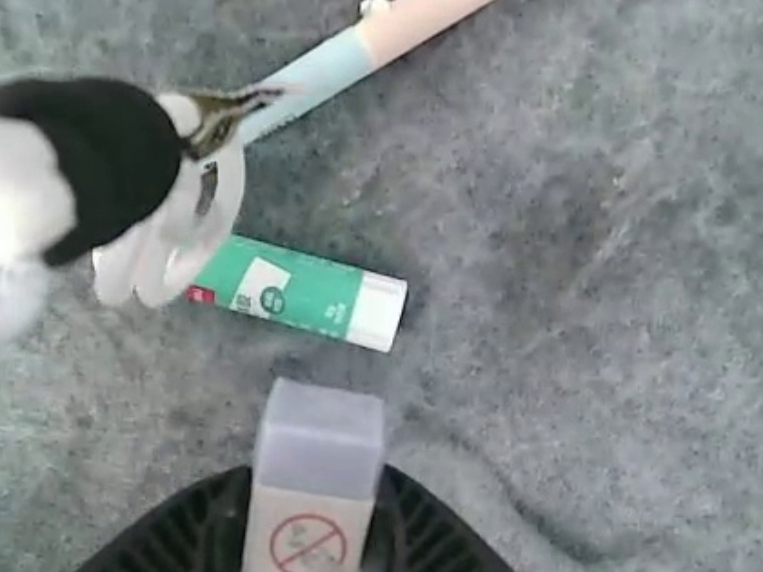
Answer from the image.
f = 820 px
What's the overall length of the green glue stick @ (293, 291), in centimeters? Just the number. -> 5
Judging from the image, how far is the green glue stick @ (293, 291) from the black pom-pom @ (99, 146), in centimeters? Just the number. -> 10
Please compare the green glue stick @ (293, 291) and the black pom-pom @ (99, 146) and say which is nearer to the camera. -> black pom-pom
